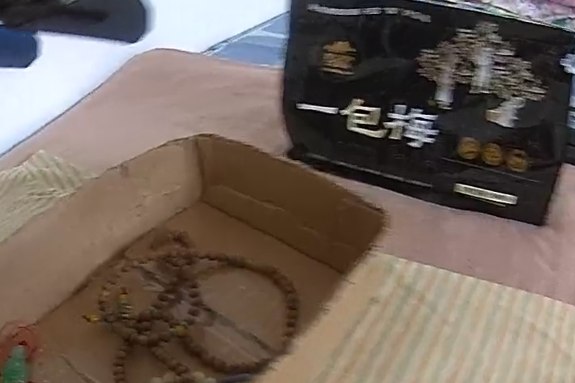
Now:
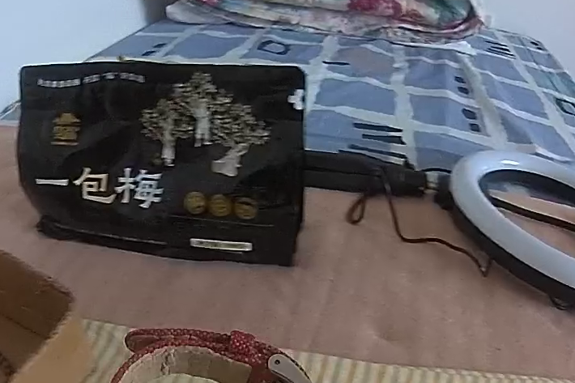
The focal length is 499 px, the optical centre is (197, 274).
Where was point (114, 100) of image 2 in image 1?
[392, 36]
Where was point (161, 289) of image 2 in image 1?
[430, 230]
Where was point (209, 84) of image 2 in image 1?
[495, 34]
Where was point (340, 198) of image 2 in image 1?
[571, 171]
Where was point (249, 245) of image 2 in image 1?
[513, 199]
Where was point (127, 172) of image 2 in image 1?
[400, 109]
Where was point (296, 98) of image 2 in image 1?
[567, 61]
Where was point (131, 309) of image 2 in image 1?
[406, 244]
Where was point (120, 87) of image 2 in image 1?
[400, 24]
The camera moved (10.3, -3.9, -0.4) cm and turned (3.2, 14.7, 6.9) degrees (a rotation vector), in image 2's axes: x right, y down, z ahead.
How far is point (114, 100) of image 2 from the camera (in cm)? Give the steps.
Same point in image 1: (392, 36)
Lens distortion: too large to triangulate
Estimated depth ≈ 36.6 cm
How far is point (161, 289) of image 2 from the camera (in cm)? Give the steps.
Same point in image 1: (430, 230)
Lens distortion: too large to triangulate
Estimated depth ≈ 37.8 cm
